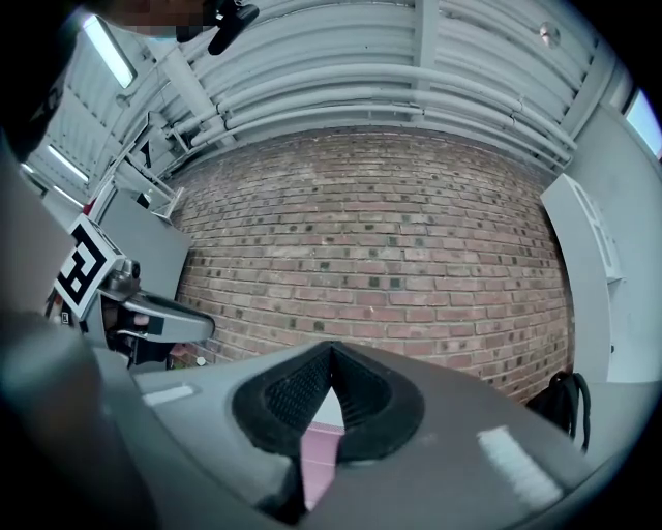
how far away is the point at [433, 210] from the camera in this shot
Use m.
approximately 0.633 metres

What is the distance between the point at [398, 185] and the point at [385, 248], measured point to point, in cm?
approximately 36.9 centimetres

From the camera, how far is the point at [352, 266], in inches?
approximately 23.9 inches

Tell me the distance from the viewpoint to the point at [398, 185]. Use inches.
approximately 27.8 inches

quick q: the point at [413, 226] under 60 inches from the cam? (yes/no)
yes

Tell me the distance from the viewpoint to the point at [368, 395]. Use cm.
approximately 6.6 centimetres

